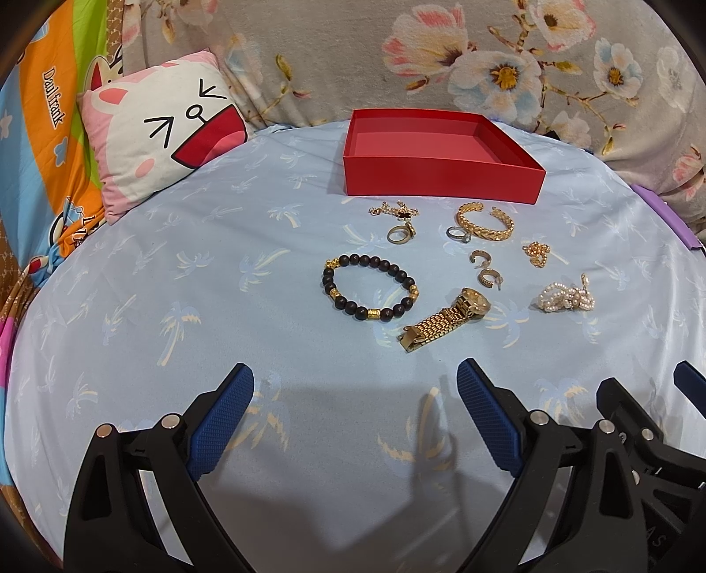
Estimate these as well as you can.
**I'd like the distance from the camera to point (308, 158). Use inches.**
15.2 inches.

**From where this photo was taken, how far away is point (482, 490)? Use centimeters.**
8.9 centimeters.

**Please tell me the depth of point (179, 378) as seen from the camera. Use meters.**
0.139 meters.

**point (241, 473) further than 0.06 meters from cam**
Yes.

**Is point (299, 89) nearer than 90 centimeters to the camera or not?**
Yes.

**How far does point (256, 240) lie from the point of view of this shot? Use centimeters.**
23.9 centimeters.

